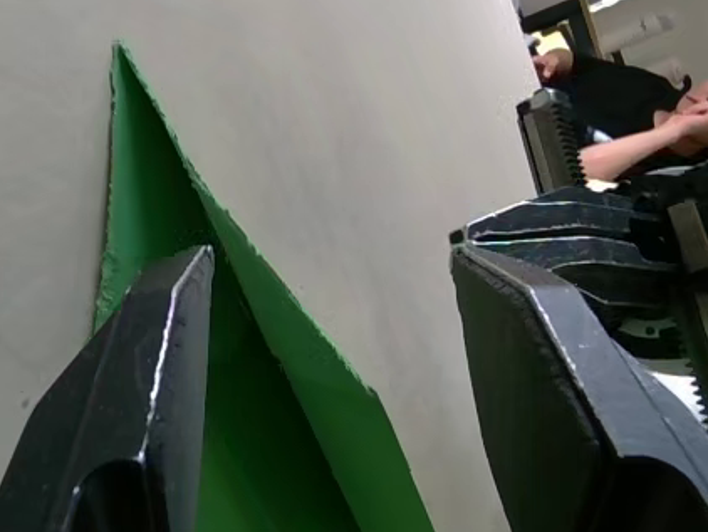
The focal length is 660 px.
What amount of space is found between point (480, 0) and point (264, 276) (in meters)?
0.443

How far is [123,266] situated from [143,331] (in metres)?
0.064

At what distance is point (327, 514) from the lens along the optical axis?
0.535 ft

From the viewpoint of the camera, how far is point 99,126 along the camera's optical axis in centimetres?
13.4

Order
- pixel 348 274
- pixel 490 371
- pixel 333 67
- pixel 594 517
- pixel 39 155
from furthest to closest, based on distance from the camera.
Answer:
pixel 333 67
pixel 348 274
pixel 39 155
pixel 490 371
pixel 594 517

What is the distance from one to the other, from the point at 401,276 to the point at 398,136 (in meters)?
0.069

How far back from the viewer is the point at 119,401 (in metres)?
0.063

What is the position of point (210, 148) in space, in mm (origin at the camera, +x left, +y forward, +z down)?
(36, 166, -30)

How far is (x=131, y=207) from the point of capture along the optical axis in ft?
0.447

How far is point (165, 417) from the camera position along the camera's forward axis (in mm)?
65

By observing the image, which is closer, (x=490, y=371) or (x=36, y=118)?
(x=490, y=371)

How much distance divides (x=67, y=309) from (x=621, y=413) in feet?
0.303

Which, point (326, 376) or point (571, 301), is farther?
point (326, 376)

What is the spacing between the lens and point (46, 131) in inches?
4.81

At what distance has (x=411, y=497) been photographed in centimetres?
15.0

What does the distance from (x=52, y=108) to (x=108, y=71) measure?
2.1 centimetres

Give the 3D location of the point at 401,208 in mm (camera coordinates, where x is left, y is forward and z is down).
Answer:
(-18, 266, -23)

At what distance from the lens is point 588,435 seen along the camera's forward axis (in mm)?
64

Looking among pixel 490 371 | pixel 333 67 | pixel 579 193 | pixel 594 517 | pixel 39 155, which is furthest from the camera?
pixel 333 67

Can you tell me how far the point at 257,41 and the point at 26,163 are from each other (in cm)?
10.6

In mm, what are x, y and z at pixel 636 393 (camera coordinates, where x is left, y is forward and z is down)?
(-27, 67, 12)

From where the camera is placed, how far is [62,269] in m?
0.118

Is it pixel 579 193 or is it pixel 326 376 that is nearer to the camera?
pixel 326 376
